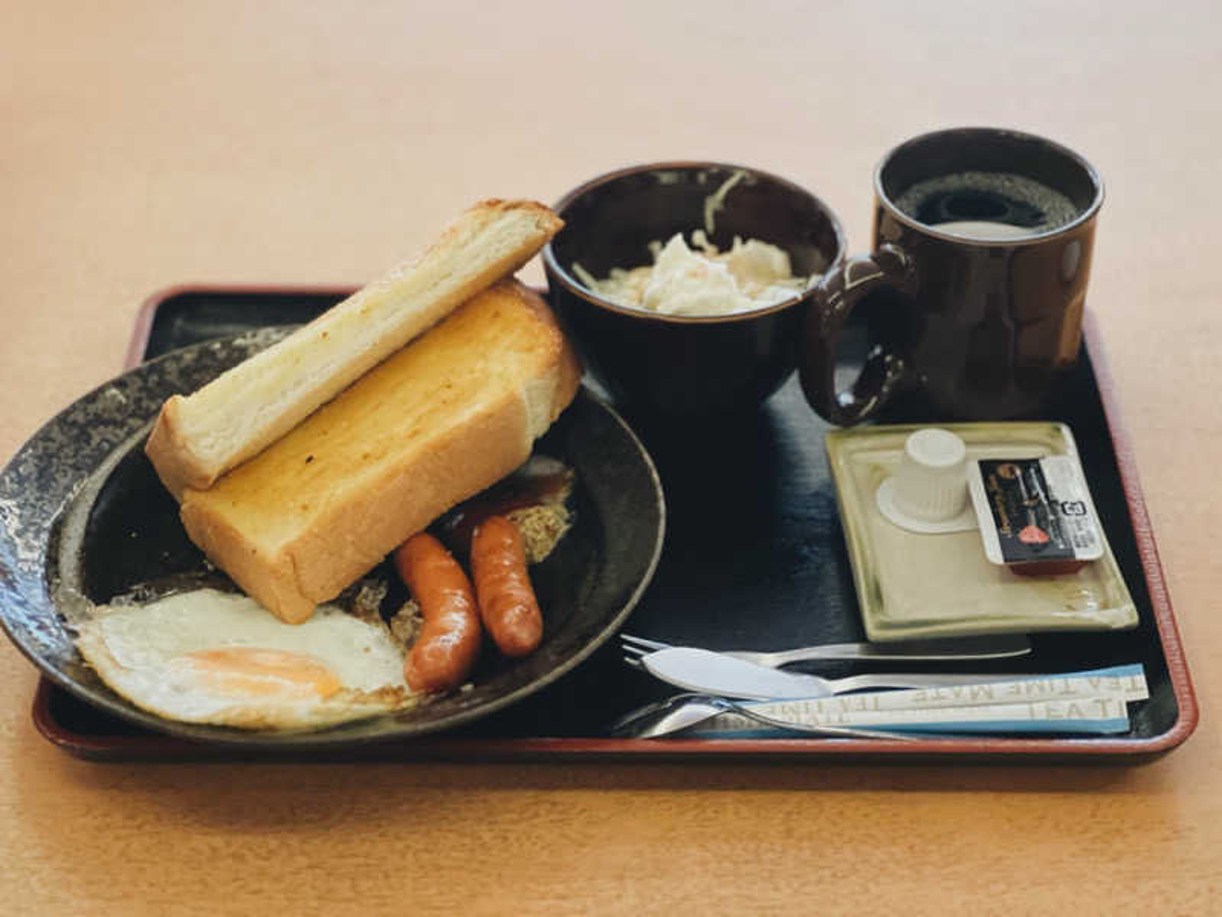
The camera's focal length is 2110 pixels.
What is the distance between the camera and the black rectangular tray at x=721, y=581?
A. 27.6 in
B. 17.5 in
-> A
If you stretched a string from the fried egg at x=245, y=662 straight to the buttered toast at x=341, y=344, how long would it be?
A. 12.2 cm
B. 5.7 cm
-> A
